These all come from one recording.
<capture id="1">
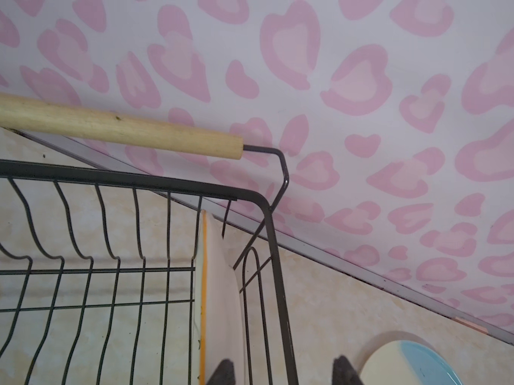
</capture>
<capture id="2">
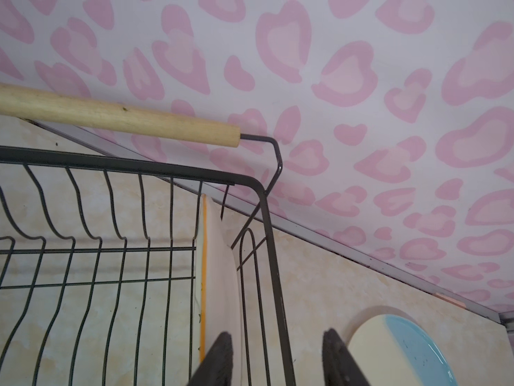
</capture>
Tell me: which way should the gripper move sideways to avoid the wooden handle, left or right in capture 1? Right
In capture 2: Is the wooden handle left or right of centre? Left
